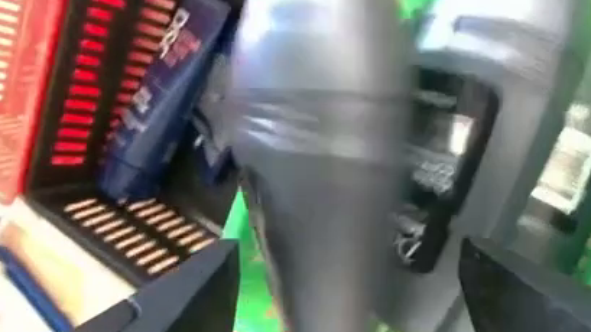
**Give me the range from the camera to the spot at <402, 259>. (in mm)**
About 118 millimeters

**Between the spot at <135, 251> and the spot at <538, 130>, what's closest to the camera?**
The spot at <538, 130>

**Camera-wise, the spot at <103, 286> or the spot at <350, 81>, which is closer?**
The spot at <350, 81>

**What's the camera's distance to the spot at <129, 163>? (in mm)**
About 220 millimeters

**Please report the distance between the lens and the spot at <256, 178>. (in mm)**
About 112 millimeters

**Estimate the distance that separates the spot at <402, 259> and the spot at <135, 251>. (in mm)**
About 127 millimeters

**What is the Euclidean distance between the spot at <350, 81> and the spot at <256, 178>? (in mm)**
About 32 millimeters

